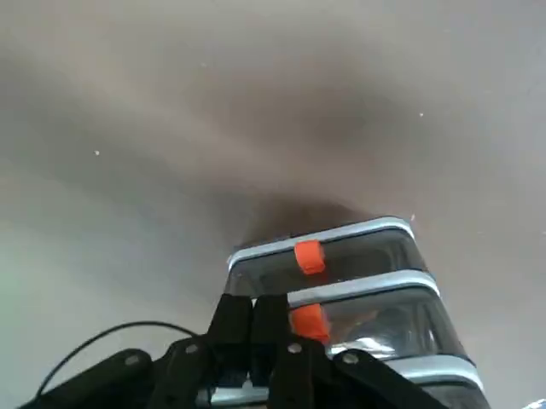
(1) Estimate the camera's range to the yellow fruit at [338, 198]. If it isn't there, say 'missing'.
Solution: missing
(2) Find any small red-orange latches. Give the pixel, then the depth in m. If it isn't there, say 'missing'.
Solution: [308, 256], 0.197 m
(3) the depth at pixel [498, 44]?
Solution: 0.156 m
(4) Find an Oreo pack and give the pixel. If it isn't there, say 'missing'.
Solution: missing
